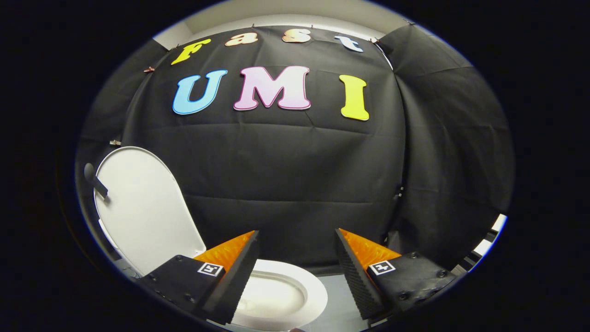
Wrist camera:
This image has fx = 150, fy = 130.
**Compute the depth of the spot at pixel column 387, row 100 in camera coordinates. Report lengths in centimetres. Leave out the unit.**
68.6

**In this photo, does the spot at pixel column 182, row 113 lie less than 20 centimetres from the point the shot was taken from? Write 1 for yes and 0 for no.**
0

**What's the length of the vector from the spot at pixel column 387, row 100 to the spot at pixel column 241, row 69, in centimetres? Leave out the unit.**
85.6

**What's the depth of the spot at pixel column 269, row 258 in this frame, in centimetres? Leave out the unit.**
66.9

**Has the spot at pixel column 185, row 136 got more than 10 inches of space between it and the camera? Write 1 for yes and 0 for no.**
1

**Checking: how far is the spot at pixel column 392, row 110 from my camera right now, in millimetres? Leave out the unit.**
692

